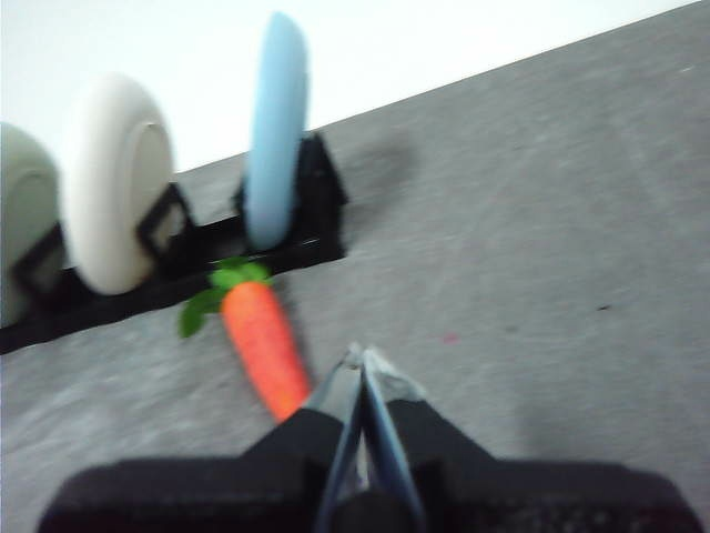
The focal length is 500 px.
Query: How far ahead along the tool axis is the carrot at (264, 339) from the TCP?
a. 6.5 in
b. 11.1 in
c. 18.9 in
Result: a.
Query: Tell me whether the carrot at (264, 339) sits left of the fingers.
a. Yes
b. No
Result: a.
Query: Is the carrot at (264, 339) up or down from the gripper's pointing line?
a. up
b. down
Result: b.
